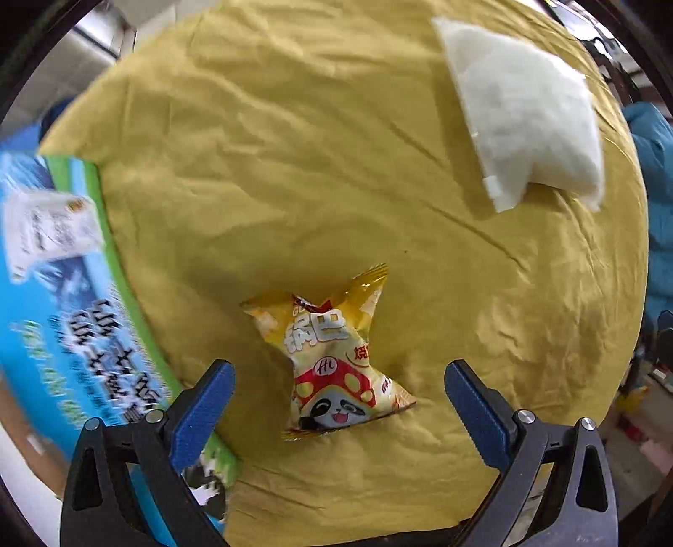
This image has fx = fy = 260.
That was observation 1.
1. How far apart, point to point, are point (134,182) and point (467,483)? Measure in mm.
494
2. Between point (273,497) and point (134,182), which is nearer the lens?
point (134,182)
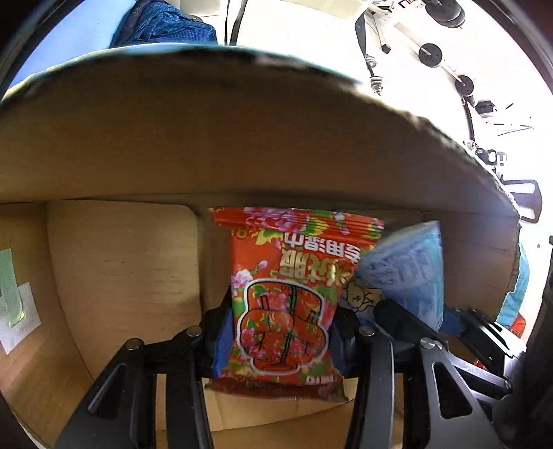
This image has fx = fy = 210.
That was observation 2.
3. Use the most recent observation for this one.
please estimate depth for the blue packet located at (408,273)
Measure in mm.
99
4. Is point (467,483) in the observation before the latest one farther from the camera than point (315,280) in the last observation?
Yes.
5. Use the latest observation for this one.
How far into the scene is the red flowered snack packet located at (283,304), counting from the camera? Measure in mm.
89
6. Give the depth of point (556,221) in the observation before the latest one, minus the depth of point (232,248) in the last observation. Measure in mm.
71
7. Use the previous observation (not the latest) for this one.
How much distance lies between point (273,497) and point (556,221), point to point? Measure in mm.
409
